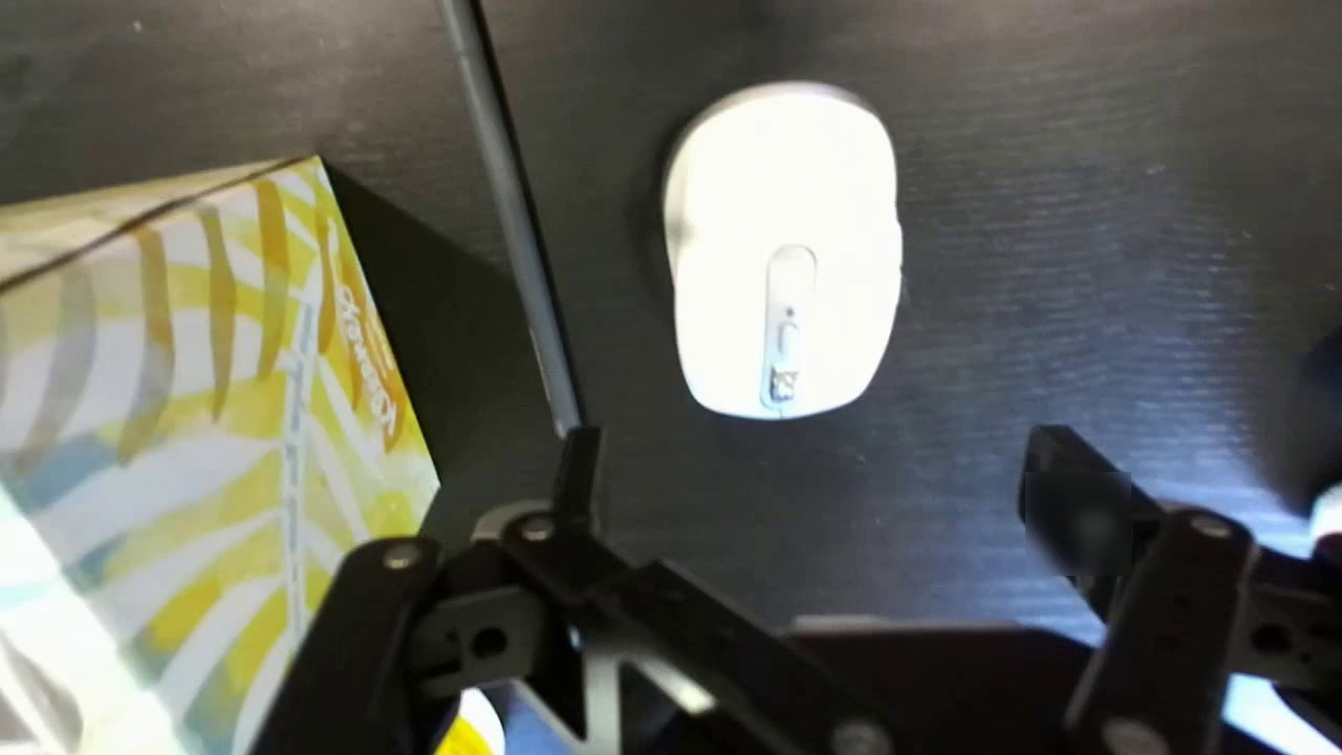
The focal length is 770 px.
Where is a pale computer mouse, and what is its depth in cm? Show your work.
Position in the image: (784, 239)
Opposite edges: (770, 83), (798, 417)
Apparent size = √((798 − 770)² + (417 − 83)²) = 335 px
True size ≈ 9.0 cm
Distance from the camera = focal length × true size ÷ apparent size = 770 × 9.0 ÷ 335 = 20.7 cm
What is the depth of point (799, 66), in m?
0.198
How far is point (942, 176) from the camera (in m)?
0.212
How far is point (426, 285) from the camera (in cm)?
22.4
